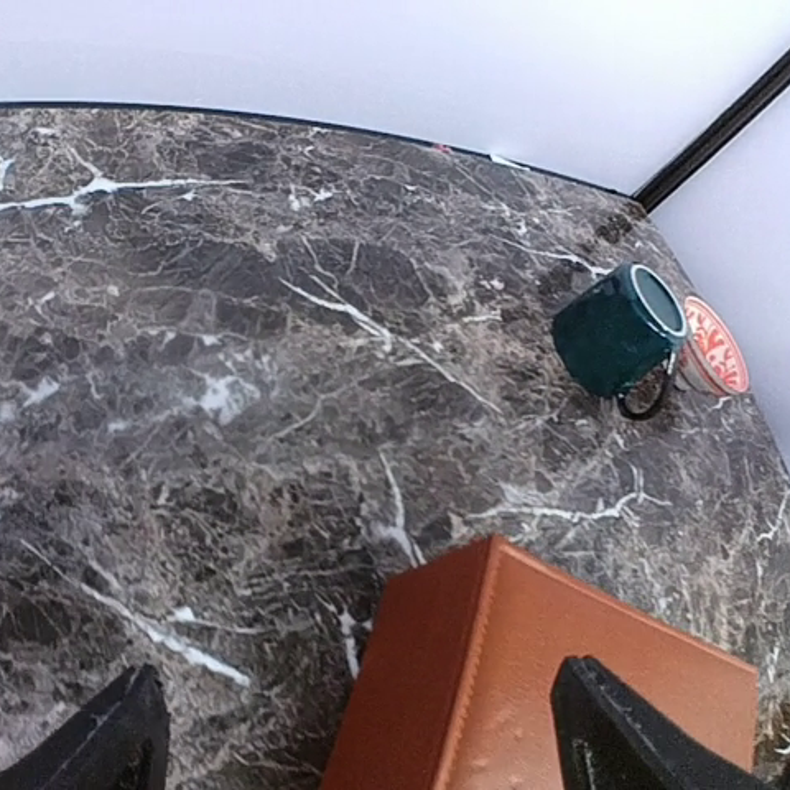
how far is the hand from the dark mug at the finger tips Around 0.377 m, I'd say.
